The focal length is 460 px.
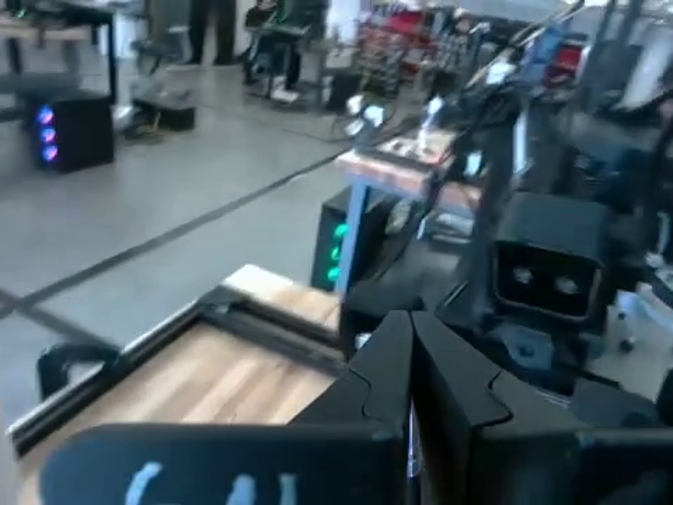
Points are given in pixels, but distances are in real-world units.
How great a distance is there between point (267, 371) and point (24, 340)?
154.7 cm

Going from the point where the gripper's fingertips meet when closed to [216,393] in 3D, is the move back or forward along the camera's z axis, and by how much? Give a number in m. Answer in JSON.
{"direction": "forward", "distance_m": 0.461}

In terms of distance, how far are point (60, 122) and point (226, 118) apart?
210.6 centimetres

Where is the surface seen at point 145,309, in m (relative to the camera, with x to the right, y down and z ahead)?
(-0.807, 0.242, 1.992)

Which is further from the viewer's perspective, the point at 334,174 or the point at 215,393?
the point at 334,174

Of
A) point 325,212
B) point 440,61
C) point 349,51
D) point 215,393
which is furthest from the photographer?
point 349,51

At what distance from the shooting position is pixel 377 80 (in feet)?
16.025

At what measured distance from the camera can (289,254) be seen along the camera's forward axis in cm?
258.3

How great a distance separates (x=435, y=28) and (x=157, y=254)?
3.612 m

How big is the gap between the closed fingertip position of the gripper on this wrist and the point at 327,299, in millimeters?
667

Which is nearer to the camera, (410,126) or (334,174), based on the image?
(410,126)

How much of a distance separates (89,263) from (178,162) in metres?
1.560

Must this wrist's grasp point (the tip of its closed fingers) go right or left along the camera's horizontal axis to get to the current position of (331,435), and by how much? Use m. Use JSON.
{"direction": "left", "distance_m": 0.020}

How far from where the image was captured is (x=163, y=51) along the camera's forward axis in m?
4.303

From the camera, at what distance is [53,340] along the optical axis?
1.763 meters

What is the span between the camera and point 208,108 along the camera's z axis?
16.542ft

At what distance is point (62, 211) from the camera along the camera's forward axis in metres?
2.650

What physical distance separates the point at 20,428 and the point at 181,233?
7.350 feet

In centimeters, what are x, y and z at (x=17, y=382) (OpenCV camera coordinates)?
(-104.9, 42.9, 157.5)

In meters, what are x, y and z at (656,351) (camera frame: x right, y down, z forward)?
(1.616, 0.500, 2.142)

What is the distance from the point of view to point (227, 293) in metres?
0.721

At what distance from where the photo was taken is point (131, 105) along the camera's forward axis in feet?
13.115

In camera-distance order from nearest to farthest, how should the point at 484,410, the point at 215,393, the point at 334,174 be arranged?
the point at 484,410 → the point at 215,393 → the point at 334,174

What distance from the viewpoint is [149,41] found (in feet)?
13.583

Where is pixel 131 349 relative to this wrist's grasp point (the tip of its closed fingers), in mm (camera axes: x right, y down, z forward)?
(-275, 102, 478)

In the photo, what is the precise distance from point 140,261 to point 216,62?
3.801 metres

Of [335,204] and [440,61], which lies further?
[440,61]
